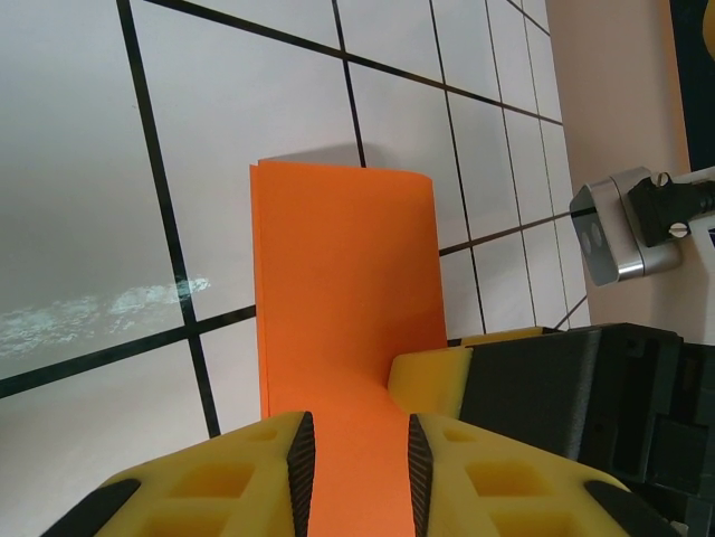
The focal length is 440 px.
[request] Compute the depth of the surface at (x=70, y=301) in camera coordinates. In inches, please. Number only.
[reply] 4.3
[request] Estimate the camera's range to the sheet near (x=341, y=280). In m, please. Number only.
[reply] 0.172
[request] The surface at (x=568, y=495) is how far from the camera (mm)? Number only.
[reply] 60
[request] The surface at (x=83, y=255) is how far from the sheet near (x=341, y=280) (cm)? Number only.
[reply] 8.8
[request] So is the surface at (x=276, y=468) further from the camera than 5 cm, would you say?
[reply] yes
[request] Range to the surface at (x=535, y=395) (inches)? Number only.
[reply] 5.1
